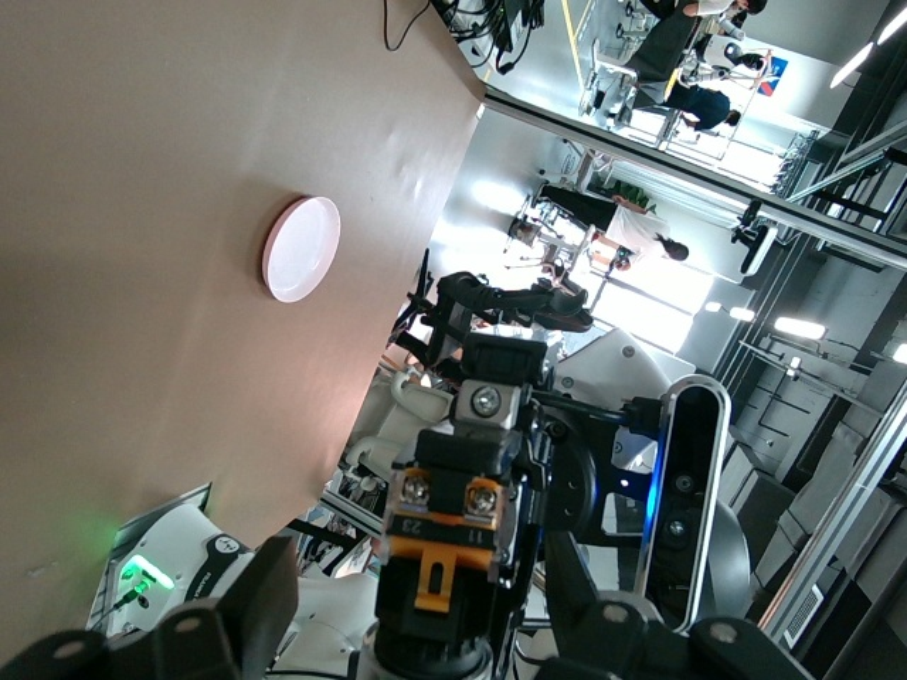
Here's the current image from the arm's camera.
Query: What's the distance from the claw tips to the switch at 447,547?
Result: 2.4 cm from the fingertips.
